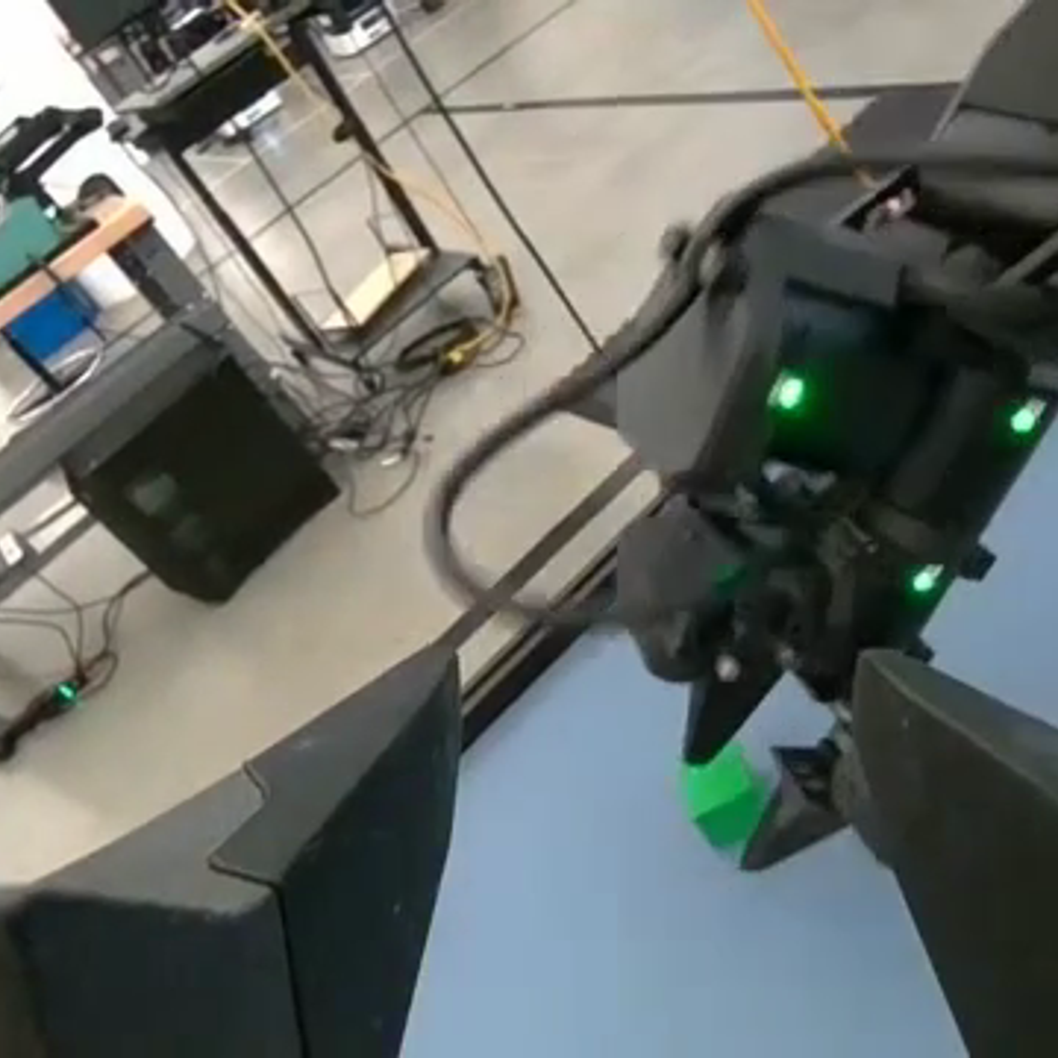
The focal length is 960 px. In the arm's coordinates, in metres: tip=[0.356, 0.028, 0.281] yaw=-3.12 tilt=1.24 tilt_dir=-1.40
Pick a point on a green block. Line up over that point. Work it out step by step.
Green block: at (724, 789)
Going straight down, the gripper lands: below the image
Gap right in the image ≈ -0.055 m
Gap up in the image ≈ 0.174 m
Image right, in the arm's axes = (cos(yaw), sin(yaw)) = (cos(-3.12), sin(-3.12)) = (-1.000, -0.022)
Image up, in the arm's axes = (-sin(yaw), cos(yaw)) = (0.022, -1.000)
Move = gap right × image right + gap up × image up = -0.055 × (-1.000, -0.022) + 0.174 × (0.022, -1.000) = (0.059, -0.173) m
Goal = tip + move = (0.356, 0.028) + (0.059, -0.173) = (0.415, -0.145) m
Length of the move = √(0.059² + (-0.173)²) = 0.183 m
Lined up before the move (within 0.02 m)? 0.183 ≥ 0.02, so no
